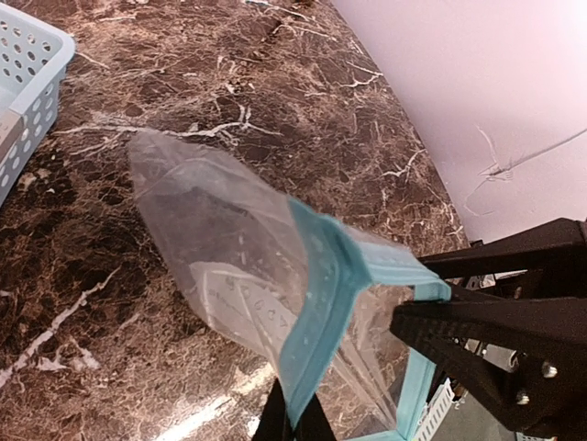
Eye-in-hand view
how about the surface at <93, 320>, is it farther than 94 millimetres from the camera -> Yes
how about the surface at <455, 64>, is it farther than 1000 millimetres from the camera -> No
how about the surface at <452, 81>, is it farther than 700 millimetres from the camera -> No
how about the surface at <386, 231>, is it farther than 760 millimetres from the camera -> No
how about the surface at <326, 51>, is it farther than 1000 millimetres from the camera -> No
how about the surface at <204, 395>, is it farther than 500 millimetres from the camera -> No
